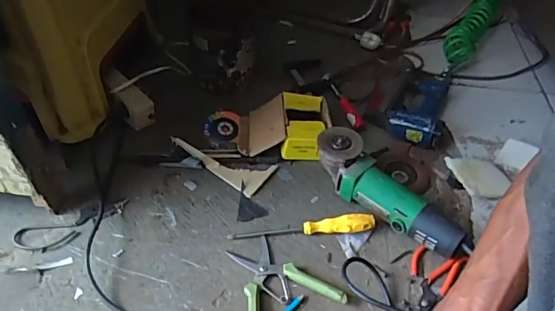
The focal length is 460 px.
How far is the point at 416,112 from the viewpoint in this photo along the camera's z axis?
877 mm

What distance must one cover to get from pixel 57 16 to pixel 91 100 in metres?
0.15

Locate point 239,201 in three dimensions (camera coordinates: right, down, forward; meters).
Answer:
(-0.062, 0.073, 0.733)

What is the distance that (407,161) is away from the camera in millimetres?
815

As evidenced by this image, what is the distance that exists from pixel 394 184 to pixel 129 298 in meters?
0.41

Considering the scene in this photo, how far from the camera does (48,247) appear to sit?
2.156 ft

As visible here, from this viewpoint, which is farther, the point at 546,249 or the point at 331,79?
the point at 331,79

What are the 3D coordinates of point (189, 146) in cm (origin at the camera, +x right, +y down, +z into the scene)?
(-15.2, -1.5, 78.5)

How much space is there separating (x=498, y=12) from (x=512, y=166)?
1.846ft

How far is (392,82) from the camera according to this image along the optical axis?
3.164 feet

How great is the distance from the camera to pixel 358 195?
712 mm

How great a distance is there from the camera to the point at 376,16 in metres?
1.12

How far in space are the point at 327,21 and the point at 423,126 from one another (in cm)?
44.5

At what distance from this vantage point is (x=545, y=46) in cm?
107.4

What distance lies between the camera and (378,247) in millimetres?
692

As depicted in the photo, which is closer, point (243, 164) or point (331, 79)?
point (243, 164)

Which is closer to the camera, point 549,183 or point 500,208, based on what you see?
point 549,183

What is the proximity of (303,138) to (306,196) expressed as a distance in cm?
10.0

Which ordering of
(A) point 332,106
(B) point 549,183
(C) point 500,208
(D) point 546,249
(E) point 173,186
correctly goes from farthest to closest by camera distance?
(A) point 332,106 → (E) point 173,186 → (C) point 500,208 → (D) point 546,249 → (B) point 549,183

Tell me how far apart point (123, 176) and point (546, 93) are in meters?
0.86

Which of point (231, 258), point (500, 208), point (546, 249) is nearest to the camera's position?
point (546, 249)

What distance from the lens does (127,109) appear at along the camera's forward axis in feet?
2.65

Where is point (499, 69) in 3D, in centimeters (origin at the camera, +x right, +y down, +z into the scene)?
(50.2, -19.6, 103.2)
